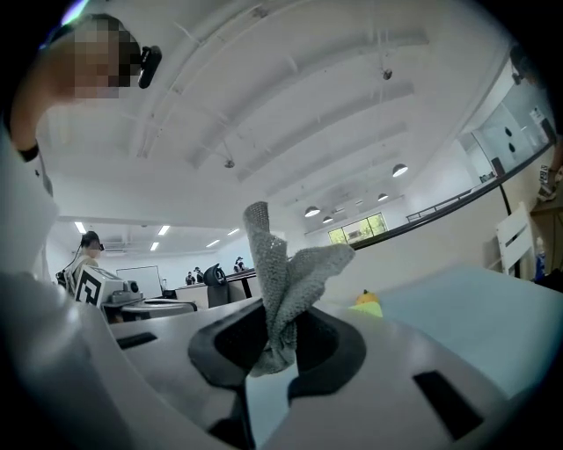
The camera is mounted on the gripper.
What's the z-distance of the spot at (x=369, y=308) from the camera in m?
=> 0.24
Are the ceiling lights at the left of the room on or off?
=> The ceiling lights there are on.
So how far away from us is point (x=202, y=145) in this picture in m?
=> 2.08
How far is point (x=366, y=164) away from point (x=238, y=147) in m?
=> 4.53
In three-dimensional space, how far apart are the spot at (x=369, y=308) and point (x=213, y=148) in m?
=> 3.23
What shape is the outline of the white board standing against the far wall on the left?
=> Rectangular
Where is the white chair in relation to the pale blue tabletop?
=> The white chair is beyond the tabletop, on the right side of the view.
